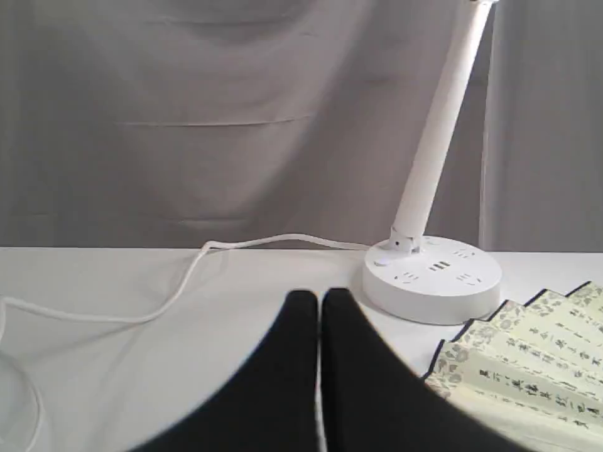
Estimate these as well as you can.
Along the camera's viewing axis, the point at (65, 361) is 0.50 meters out.
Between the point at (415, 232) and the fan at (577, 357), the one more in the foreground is the fan at (577, 357).
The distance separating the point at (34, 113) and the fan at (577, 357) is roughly 1.37 meters.
